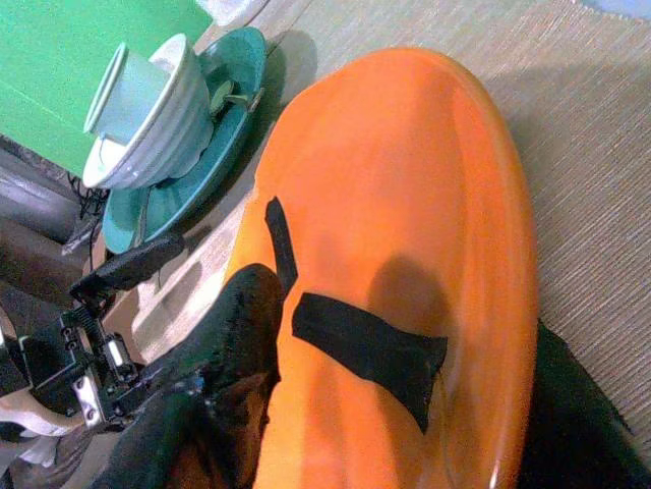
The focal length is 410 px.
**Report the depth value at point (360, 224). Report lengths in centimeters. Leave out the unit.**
14.1

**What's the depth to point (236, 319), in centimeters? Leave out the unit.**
7.5

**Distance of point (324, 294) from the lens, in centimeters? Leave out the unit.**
14.5

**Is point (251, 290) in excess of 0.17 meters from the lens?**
no

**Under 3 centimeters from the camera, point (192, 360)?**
no

